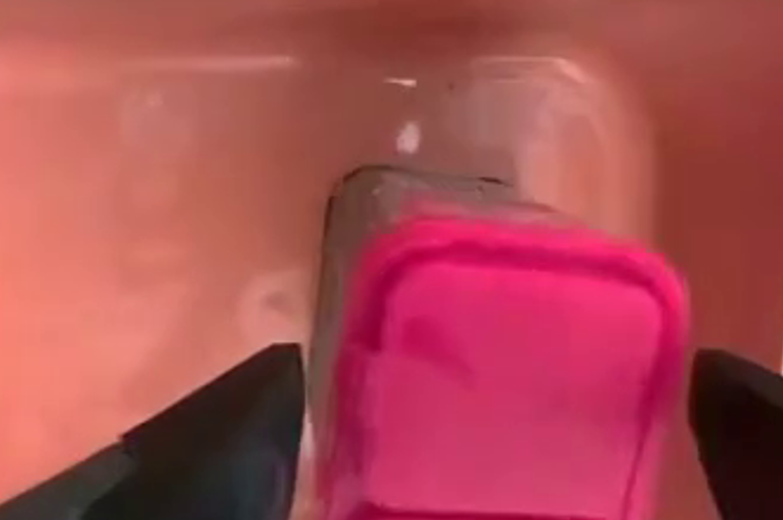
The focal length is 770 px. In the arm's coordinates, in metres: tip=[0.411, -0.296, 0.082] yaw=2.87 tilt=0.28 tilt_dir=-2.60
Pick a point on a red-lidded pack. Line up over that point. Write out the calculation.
Red-lidded pack: at (488, 407)
Going straight down, the gripper lands at: (499, 378)
Gap right in the picture: about -0.004 m
Gap up in the picture: about -0.001 m
Picture right, in the arm's axes = (cos(yaw), sin(yaw)) = (cos(2.87), sin(2.87)) = (-0.963, 0.268)
Picture up, in the arm's axes = (-sin(yaw), cos(yaw)) = (-0.268, -0.963)
Move = gap right * picture right + gap up * picture up = -0.004 * (-0.963, 0.268) + (-0.001) * (-0.268, -0.963) = (0.004, 0.000) m
Goal = tip + move = (0.411, -0.296) + (0.004, 0.000) = (0.415, -0.296) m
Distance to move = sqrt(0.004^2 + 0.000^2) = 0.004 m
Lined up already (within 0.02 m)? 0.004 < 0.02, so yes
